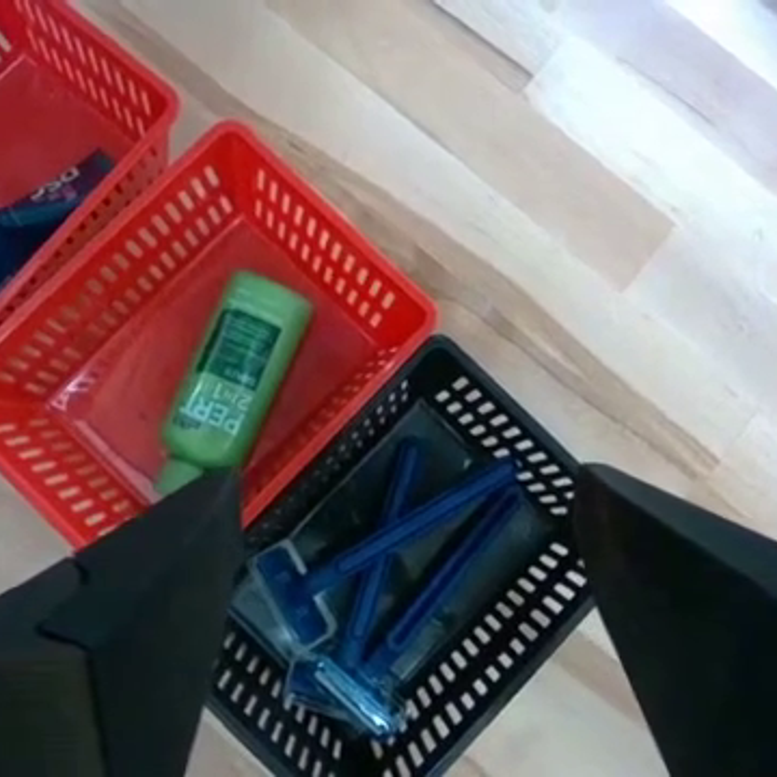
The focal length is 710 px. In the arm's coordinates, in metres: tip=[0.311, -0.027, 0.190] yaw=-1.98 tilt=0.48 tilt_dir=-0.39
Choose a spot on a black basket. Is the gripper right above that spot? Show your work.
Black basket: at (501, 529)
Going straight down, the gripper lands at: (385, 484)
Offset right in the picture: about 0.051 m
Offset up in the picture: about -0.019 m
Picture right, in the arm's axes = (cos(yaw), sin(yaw)) = (cos(-1.98), sin(-1.98)) = (-0.398, -0.917)
Picture up, in the arm's axes = (-sin(yaw), cos(yaw)) = (0.917, -0.398)
Move = offset right * picture right + offset up * picture up = 0.051 * (-0.398, -0.917) + (-0.019) * (0.917, -0.398) = (-0.038, -0.039) m
Goal = tip + move = (0.311, -0.027) + (-0.038, -0.039) = (0.273, -0.066) m
Length of the move = sqrt((-0.038)^2 + (-0.039)^2) = 0.054 m
Lined up (within 0.02 m)? 0.054 >= 0.02, so no
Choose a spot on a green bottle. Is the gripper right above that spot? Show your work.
Green bottle: at (221, 376)
Going straight down, the gripper lands at: (385, 484)
Offset right in the picture: about -0.066 m
Offset up in the picture: about 0.042 m
Picture right, in the arm's axes = (cos(yaw), sin(yaw)) = (cos(-1.98), sin(-1.98)) = (-0.398, -0.917)
Picture up, in the arm's axes = (-sin(yaw), cos(yaw)) = (0.917, -0.398)
Move = offset right * picture right + offset up * picture up = -0.066 * (-0.398, -0.917) + 0.042 * (0.917, -0.398) = (0.065, 0.044) m
Goal = tip + move = (0.311, -0.027) + (0.065, 0.044) = (0.376, 0.017) m
Length of the move = sqrt(0.065^2 + 0.044^2) = 0.078 m
Lined up (within 0.02 m)? 0.078 >= 0.02, so no
